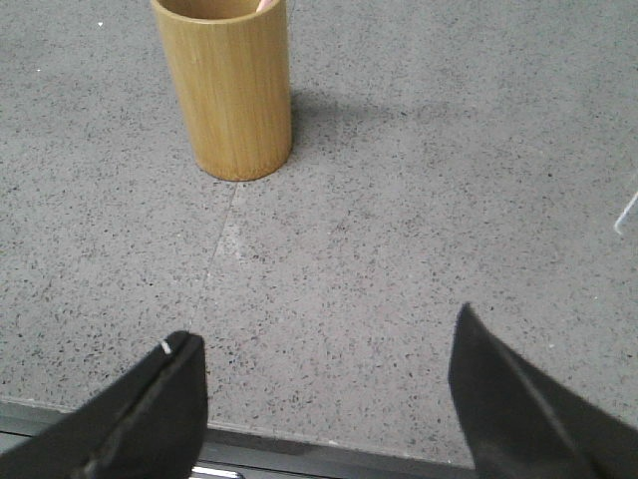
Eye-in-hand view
left-right and up-down from the tool axis to the bamboo cylinder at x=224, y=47:
left 57 mm, up 68 mm
the bamboo cylinder along-axis offset from fingertips:
203 mm
